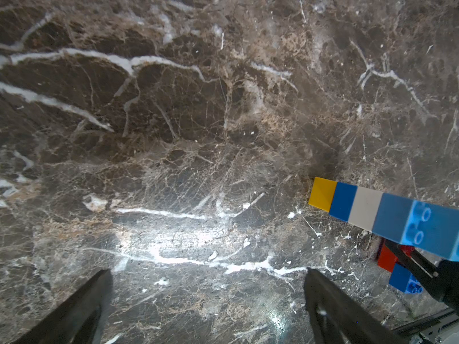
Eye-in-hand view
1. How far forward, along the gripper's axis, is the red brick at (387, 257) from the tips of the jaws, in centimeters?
15.2
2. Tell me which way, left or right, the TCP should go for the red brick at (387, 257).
right
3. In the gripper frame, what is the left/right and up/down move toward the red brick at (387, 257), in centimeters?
right by 28.6 and down by 16.1
